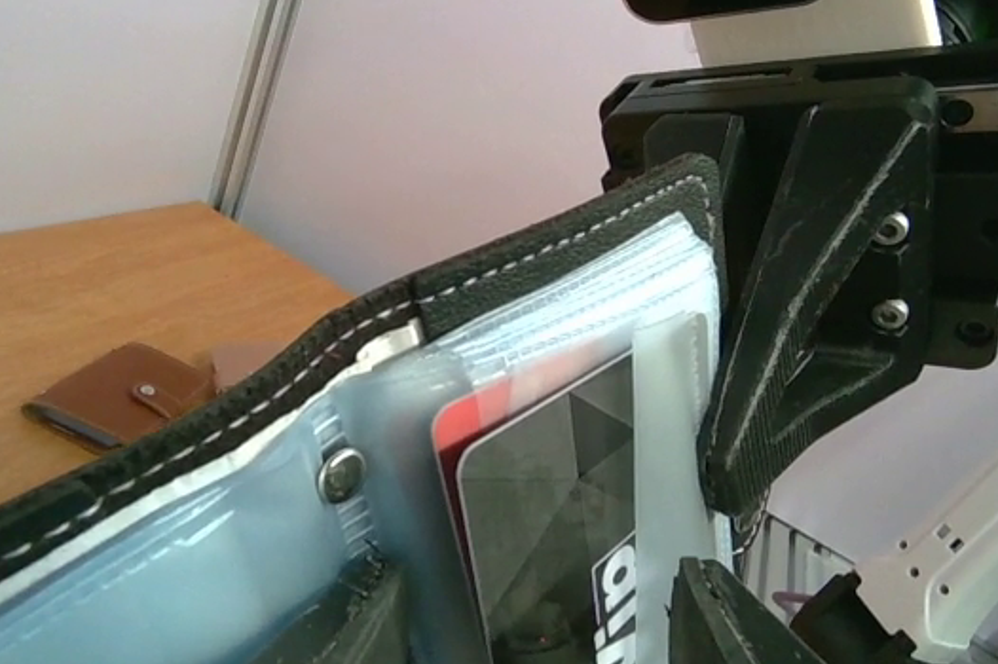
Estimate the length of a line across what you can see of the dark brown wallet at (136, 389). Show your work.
True size: about 10.5 cm
Edge pixels: (58, 432), (184, 363)
Apparent size = sqrt((184 - 58)^2 + (432 - 363)^2) = 144 px
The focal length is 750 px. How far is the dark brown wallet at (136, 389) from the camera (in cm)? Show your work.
Distance from the camera = focal length * true size / apparent size = 750 * 10.5 / 144 = 54.7 cm
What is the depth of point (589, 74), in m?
0.734
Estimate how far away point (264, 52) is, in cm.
82.4
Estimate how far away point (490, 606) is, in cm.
8.9
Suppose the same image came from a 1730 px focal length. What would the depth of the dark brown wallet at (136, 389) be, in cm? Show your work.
Distance from the camera = focal length * true size / apparent size = 1730 * 10.5 / 144 = 126.1 cm
